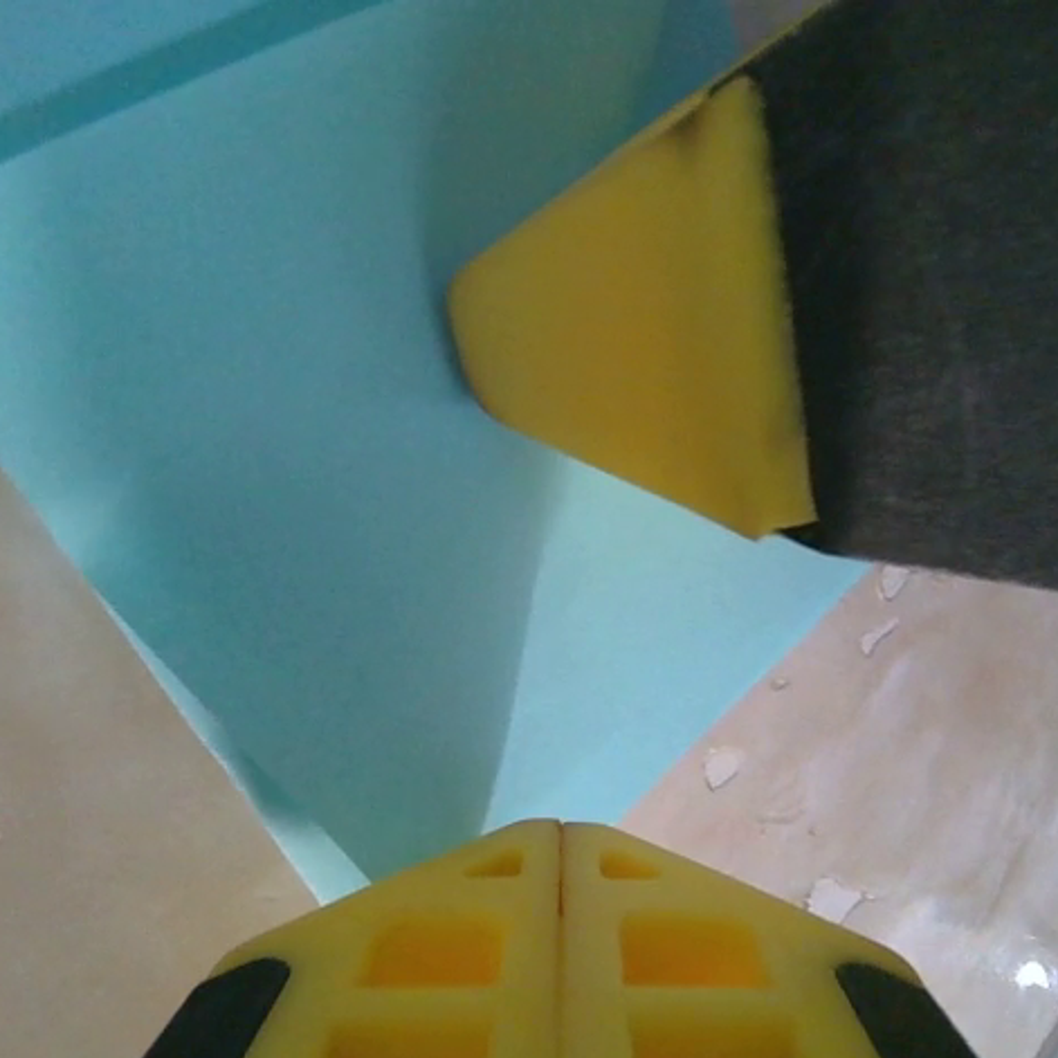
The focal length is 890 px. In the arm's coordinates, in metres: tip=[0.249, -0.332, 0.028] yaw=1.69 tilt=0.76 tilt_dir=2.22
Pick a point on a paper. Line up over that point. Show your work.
Paper: at (257, 450)
Spot straight below the gripper: (492, 830)
Error right in the image ~ -0.026 m
Error up in the image ~ 0.044 m
Image right, in the arm's axes = (cos(yaw), sin(yaw)) = (cos(1.69), sin(1.69)) = (-0.119, 0.993)
Image up, in the arm's axes = (-sin(yaw), cos(yaw)) = (-0.993, -0.119)
Move = error right * image right + error up * image up = -0.026 * (-0.119, 0.993) + 0.044 * (-0.993, -0.119) = (-0.041, -0.031) m
Target = tip + move = (0.249, -0.332) + (-0.041, -0.031) = (0.208, -0.363) m
Length of the move = sqrt((-0.041)**2 + (-0.031)**2) = 0.051 m
Lined up to begin with (within 0.02 m)? 0.051 >= 0.02, so no
